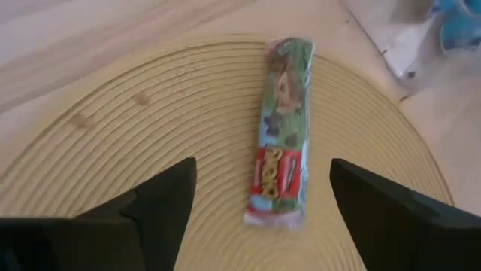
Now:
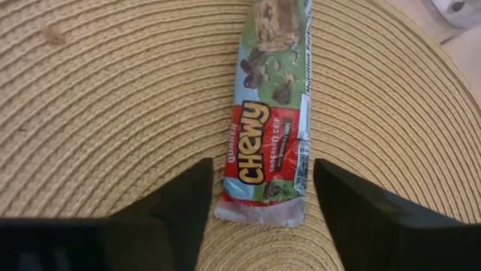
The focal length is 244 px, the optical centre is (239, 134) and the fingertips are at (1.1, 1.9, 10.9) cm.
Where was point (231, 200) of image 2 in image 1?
[255, 210]
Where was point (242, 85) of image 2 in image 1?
[264, 134]
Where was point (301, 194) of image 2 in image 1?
[302, 207]
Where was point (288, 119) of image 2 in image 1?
[294, 156]
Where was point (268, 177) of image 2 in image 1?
[282, 195]
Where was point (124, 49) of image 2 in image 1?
[186, 106]
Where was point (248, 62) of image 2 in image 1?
[269, 118]
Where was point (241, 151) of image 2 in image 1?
[263, 177]
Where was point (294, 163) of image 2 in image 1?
[298, 186]
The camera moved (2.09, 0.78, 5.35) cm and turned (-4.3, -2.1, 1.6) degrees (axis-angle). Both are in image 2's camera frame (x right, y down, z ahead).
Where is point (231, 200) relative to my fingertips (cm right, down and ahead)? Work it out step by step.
Same point in image 1: (255, 210)
Lens distortion: small
Corrected for the turn = (255, 210) rotated by (4.3, 2.1, -1.6) degrees = (265, 190)
Parallax in x = 265 - 231 = 34 px
Pixels from centre = 265 - 239 = 26 px
Depth = (focal length · move right - pixels from centre · move ahead) / parallax = (244 · 2.09 - 26 · 5.35) / 34 = (509.96 - 139.1) / 34 = 370.86 / 34 = 10.9 cm
Right of the camera = (x - centre x) · depth / focal length = (231 - 239) · 10.9 / 244 = -0.4 cm
Down from the camera = (y - centre y) · depth / focal length = (200 - 134) · 10.9 / 244 = 2.9 cm
From the fingertips = (right, down, depth) - fingertips = (-0.4, 2.9, 10.9) - (1.1, 1.9, 10.9) = (-1.5, 1.0, 0.0) cm
Between the fingers? maybe
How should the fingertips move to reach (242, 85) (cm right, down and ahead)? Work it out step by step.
Same point in image 1: (264, 134)
Lens distortion: small
Corrected for the turn = (264, 134) rotated by (4.3, 2.1, -1.6) degrees = (273, 115)
Parallax in x = 273 - 242 = 31 px
Pixels from centre = 273 - 239 = 34 px
Depth = (focal length · move right - pixels from centre · move ahead) / parallax = (244 · 2.09 - 34 · 5.35) / 31 = (509.96 - 181.9) / 31 = 328.06 / 31 = 10.6 cm
Right of the camera = (x - centre x) · depth / focal length = (242 - 239) · 10.6 / 244 = 0.1 cm
Down from the camera = (y - centre y) · depth / focal length = (85 - 134) · 10.6 / 244 = -2.1 cm
From the fingertips = (right, down, depth) - fingertips = (0.1, -2.1, 10.6) - (1.1, 1.9, 10.9) = (-1.0, -4.0, -0.3) cm
Between the fingers? no
